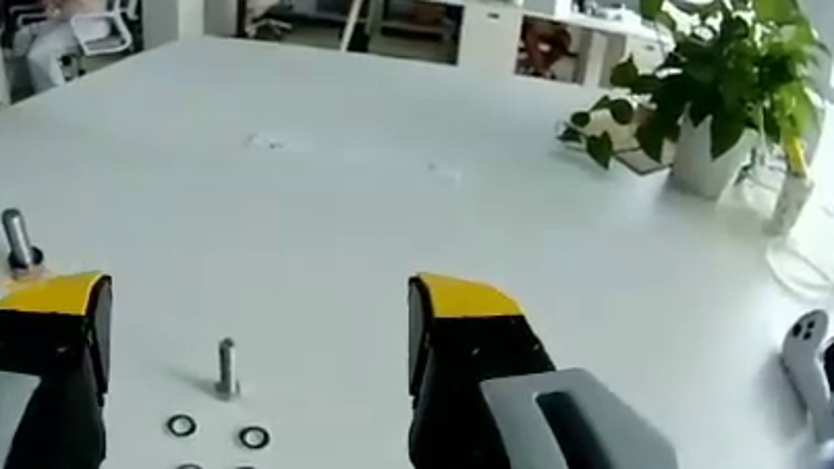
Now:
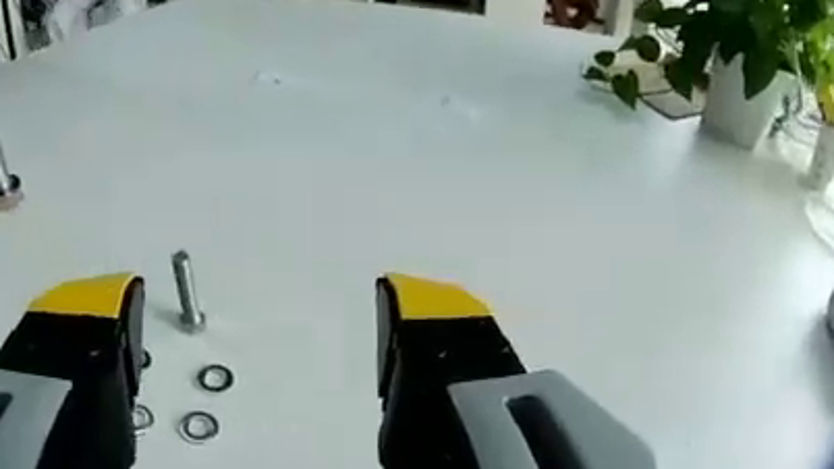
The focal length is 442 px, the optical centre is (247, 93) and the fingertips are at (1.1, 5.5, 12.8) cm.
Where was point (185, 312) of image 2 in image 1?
[223, 382]
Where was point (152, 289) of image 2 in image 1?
[190, 364]
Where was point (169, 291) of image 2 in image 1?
[209, 367]
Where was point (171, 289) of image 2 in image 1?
[212, 366]
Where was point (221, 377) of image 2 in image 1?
[259, 436]
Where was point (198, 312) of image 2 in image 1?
[234, 382]
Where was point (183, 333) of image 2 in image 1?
[221, 400]
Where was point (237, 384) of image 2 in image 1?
[273, 442]
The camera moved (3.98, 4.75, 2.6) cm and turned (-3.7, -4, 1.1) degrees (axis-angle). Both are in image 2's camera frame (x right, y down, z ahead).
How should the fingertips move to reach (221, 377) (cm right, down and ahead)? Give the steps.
In image 1: (259, 436)
Lens distortion: too large to triangulate
Estimated depth: about 19.5 cm
Right of the camera: about -1.3 cm
Down from the camera: about 14.8 cm
From the fingertips = (right, down, depth) - fingertips = (-1.3, 14.8, 19.5) - (1.1, 5.5, 12.8) = (-2.4, 9.3, 6.7) cm
If I closed now, would that point be between the fingertips? no
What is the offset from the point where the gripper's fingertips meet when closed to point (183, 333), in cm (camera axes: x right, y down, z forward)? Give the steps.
In image 1: (221, 400)
Lens distortion: significant, but it mostly cancels in the depth
Without the rotation = (221, 400) rotated by (3.7, 4, -1.1) degrees = (258, 359)
Disparity in x = 258 - 183 = 75 px
Pixels from centre = 258 - 247 = 11 px
Depth = (focal length * move right - pixels from centre * move ahead) / disparity = (442 * 3.98 - 11 * 2.6) / 75 = (1759.16 - 28.6) / 75 = 1730.56 / 75 = 23.1 cm
Right of the camera: about -3.7 cm
Down from the camera: about 14.1 cm
From the fingertips = (right, down, depth) - fingertips = (-3.7, 14.1, 23.1) - (1.1, 5.5, 12.8) = (-4.8, 8.6, 10.3) cm
If I closed now, would that point be between the fingertips? no
